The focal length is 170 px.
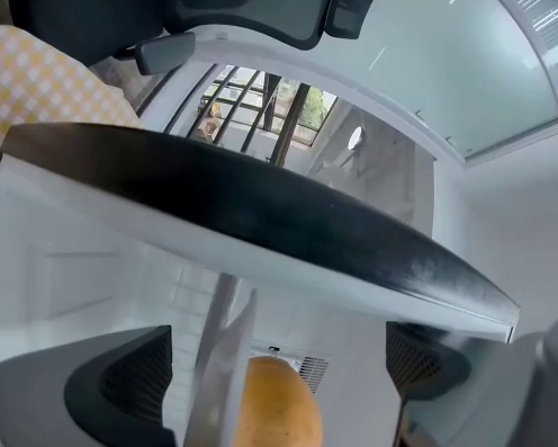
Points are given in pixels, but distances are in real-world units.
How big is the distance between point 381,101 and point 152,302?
4.686 ft

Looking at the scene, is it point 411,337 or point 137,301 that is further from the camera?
point 137,301

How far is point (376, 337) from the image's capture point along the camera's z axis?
0.614ft

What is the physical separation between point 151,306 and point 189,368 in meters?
0.119

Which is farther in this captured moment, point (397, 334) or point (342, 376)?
point (342, 376)

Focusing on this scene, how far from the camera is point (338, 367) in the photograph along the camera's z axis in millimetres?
214

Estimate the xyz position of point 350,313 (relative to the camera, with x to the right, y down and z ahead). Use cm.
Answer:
(11.4, 14.1, 23.2)

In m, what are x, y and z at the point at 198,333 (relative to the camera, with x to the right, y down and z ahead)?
(-0.125, 0.164, 0.213)

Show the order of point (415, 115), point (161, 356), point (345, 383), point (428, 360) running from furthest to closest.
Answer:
1. point (415, 115)
2. point (345, 383)
3. point (161, 356)
4. point (428, 360)

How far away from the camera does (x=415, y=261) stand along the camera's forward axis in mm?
59

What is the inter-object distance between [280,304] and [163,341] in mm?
173

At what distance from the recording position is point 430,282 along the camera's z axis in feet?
0.192

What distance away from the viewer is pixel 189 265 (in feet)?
0.744

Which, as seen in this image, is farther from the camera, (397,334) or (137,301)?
(137,301)

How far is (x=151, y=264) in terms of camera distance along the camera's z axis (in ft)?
0.715

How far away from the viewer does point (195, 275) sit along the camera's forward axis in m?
0.226

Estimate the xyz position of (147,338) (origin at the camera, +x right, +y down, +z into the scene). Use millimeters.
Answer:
(-74, 61, 68)

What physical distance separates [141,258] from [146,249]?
17mm

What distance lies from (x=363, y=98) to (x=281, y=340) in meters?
1.341

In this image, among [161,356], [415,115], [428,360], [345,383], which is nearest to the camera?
[428,360]

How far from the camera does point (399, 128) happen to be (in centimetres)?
101.3

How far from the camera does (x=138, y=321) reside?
0.202 metres

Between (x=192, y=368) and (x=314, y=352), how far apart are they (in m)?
0.202
